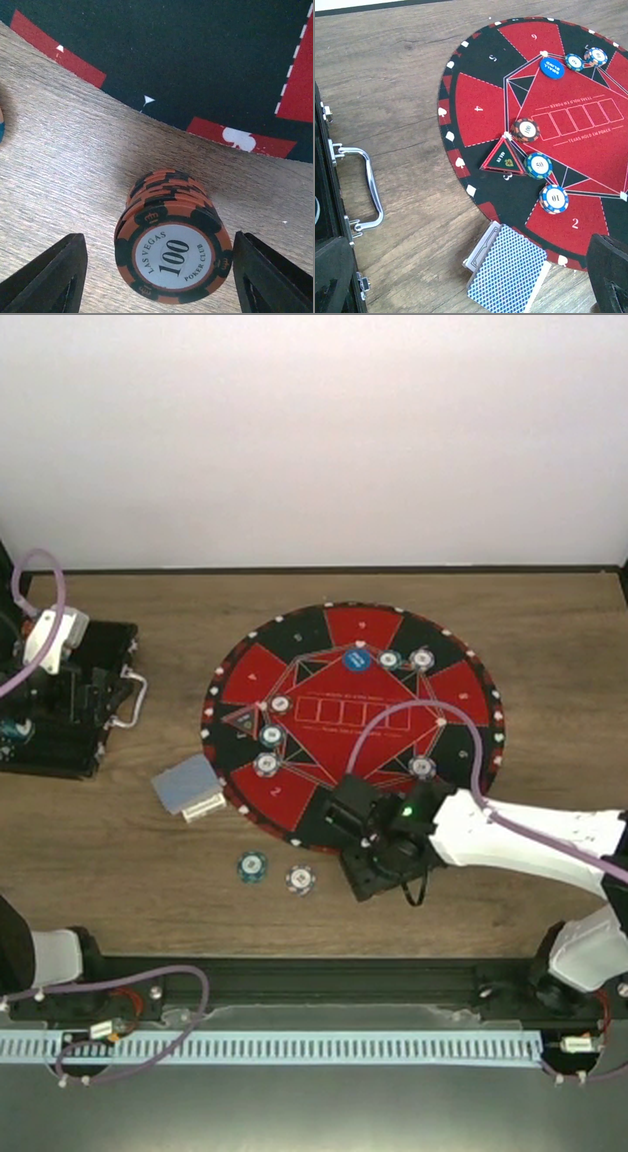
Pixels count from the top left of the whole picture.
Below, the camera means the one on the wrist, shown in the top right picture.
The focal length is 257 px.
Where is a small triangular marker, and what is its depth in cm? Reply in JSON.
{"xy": [504, 156], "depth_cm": 37.1}
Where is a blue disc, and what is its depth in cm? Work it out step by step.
Location: (553, 67)
Edges: (539, 61), (563, 74)
Apparent size = √((563 − 539)² + (74 − 61)²) = 27 px
Physical size ≈ 4.9 cm
Depth = focal length × physical size ÷ apparent size = 257 × 4.9 ÷ 27 = 46.6 cm
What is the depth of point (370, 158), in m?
0.324
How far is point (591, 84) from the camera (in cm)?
48.1
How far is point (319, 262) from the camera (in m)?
0.076
